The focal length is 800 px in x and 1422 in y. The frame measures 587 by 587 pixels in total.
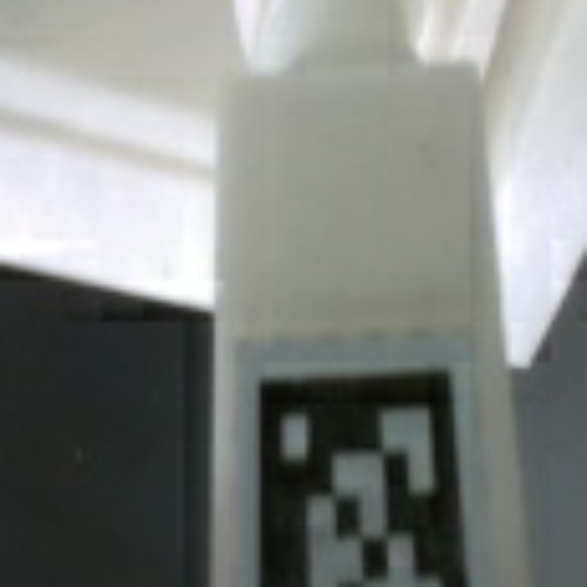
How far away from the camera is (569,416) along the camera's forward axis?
225 millimetres

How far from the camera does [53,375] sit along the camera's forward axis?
0.216 meters

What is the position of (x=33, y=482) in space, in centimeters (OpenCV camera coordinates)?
(-7.7, 3.1, 23.9)

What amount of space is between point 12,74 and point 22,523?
0.439 ft

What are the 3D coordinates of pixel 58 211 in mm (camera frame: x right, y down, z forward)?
(-43, -8, 148)

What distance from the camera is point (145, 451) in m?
0.233

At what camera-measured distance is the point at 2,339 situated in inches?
8.22

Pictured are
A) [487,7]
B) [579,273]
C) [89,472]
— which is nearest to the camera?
[487,7]

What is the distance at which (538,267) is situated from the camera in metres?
0.153

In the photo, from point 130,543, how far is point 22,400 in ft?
0.163

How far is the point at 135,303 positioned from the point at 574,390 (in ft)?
0.389

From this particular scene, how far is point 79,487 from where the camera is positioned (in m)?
0.240

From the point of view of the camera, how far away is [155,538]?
254 millimetres

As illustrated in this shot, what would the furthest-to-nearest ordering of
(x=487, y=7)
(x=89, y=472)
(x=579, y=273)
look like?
(x=89, y=472) > (x=579, y=273) > (x=487, y=7)

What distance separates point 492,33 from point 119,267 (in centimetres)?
7.2

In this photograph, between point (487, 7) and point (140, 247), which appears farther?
point (140, 247)

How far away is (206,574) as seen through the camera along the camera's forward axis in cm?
26.5

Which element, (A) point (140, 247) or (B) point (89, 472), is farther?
(B) point (89, 472)

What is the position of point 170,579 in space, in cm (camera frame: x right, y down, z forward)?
(-4.0, 5.3, 26.6)

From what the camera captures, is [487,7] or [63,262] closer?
[487,7]

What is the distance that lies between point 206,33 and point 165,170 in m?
0.016

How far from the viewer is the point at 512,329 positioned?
6.38 inches
